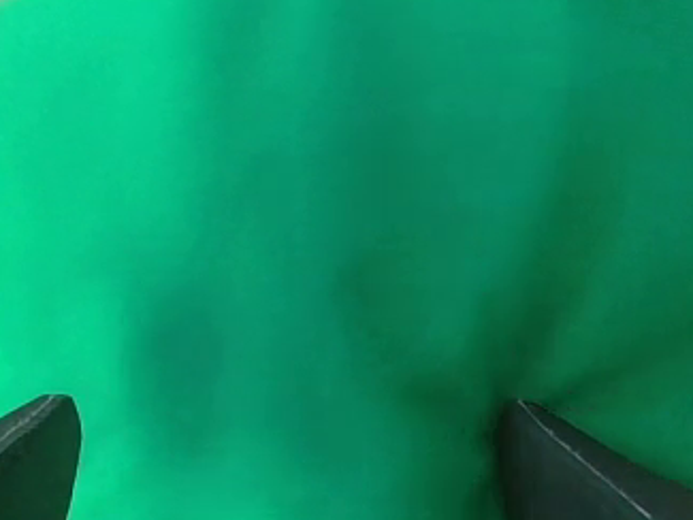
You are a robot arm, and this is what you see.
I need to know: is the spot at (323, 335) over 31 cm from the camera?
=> no
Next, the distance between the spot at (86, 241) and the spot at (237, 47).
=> 4.8 cm
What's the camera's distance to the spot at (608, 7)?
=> 13.5 cm
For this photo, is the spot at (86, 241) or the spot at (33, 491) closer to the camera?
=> the spot at (33, 491)
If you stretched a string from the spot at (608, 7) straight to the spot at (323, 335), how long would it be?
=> 7.1 cm
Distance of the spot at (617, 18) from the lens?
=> 13.4 cm
